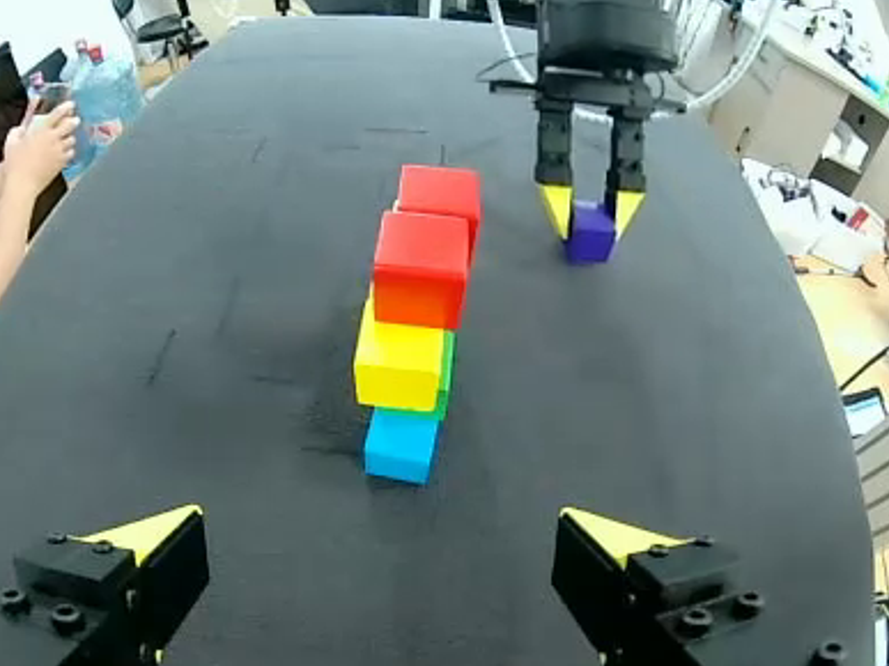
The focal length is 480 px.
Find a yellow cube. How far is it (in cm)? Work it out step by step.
Position in the image: (398, 357)
Opposite edges: (356, 349), (442, 365)
Size in pixels = sqrt((442 - 356)^2 + (365 - 349)^2) = 87 px
Physical size: about 3.1 cm
Distance = focal length * physical size / size in pixels = 480 * 3.1 / 87 = 17.1 cm
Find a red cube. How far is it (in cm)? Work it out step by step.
Position in the image: (419, 272)
Opposite edges: (414, 325), (427, 214)
Size in pixels = sqrt((427 - 414)^2 + (325 - 214)^2) = 112 px
Physical size: about 4.0 cm
Distance = focal length * physical size / size in pixels = 480 * 4.0 / 112 = 17.1 cm
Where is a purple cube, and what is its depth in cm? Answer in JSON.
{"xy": [593, 230], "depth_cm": 28.9}
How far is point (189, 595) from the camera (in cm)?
9.2
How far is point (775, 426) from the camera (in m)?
0.239
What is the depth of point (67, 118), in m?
0.640
